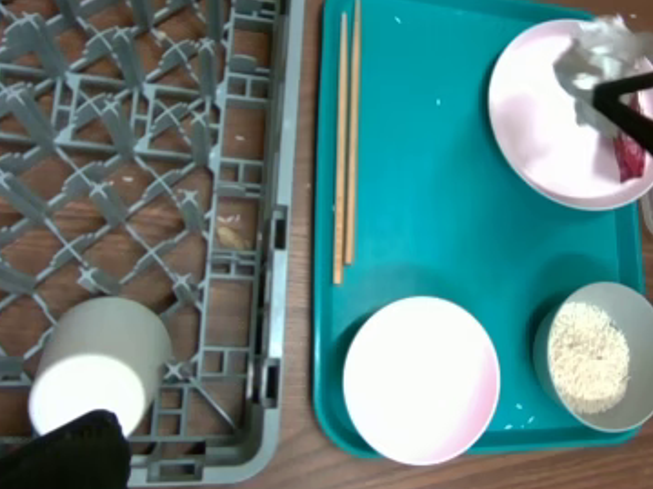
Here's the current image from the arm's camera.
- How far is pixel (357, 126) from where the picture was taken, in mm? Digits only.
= 507
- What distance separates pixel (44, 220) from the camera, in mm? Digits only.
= 439
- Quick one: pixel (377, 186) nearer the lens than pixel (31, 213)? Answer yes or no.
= no
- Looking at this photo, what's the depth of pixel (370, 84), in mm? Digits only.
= 516
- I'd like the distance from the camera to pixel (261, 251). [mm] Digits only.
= 458
